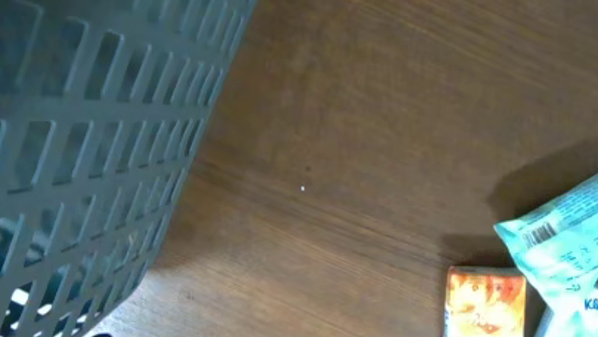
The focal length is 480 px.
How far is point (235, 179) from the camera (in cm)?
38.1
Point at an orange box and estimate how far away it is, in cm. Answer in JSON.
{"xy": [483, 336], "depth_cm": 34.7}
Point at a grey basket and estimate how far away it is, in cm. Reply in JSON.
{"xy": [67, 24], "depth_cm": 16.1}
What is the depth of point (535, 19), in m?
0.347
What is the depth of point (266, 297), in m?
0.387
